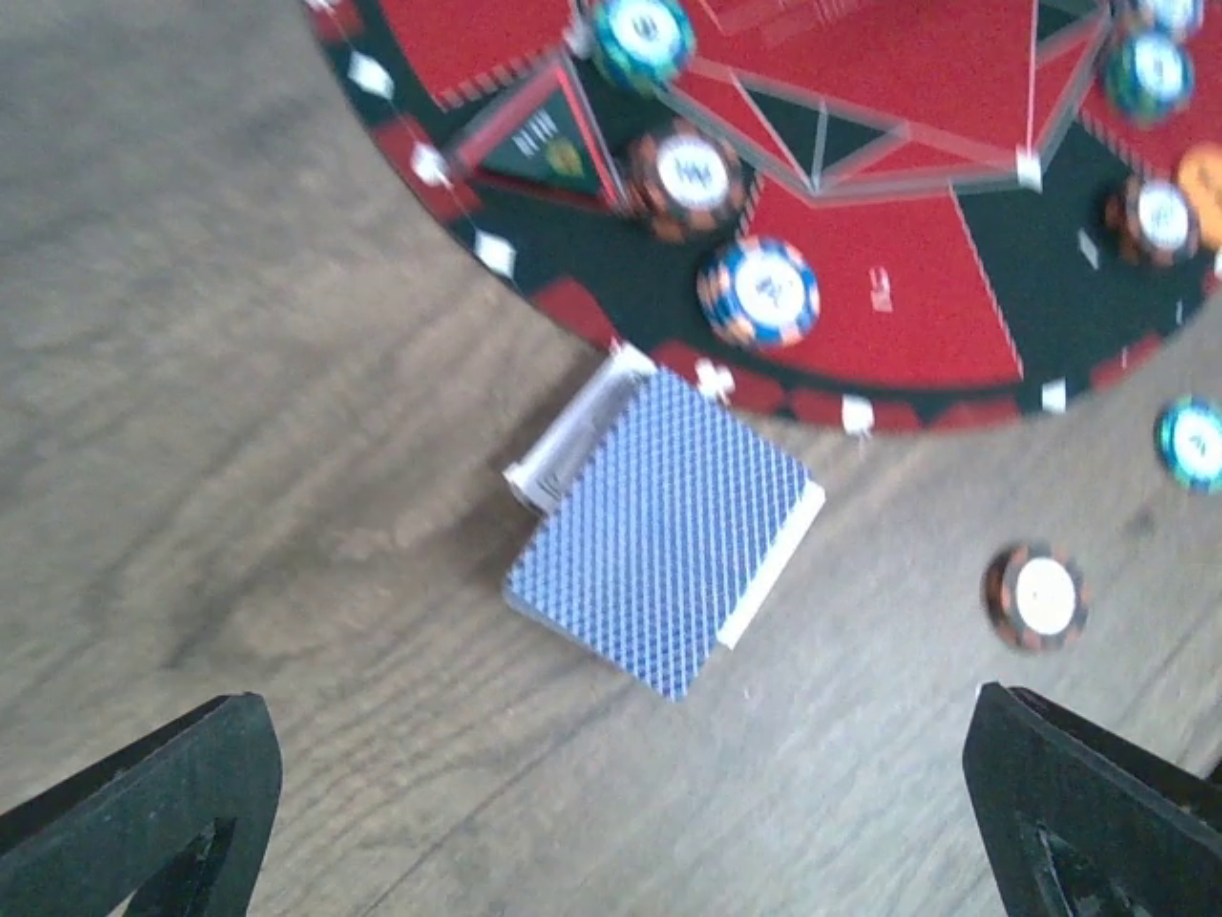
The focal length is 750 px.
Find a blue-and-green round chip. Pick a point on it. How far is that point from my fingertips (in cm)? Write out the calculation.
Where the fingertips would meet: pixel (623, 737), depth ≈ 9.5 cm
Blue-and-green round chip: pixel (1190, 425), depth ≈ 32.7 cm
Ahead = object depth − fingertip depth = 32.7 − 9.5 = 23.2 cm
Right of the fingertips ≈ 25.3 cm
Down from the fingertips ≈ -5.2 cm
Straight-line distance = √(ahead² + right² + down²) = √(23.2² + 25.3² + (-5.2)²) = 34.7 cm
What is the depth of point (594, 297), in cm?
28.2
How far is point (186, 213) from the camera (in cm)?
26.0
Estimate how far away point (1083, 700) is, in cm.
29.3
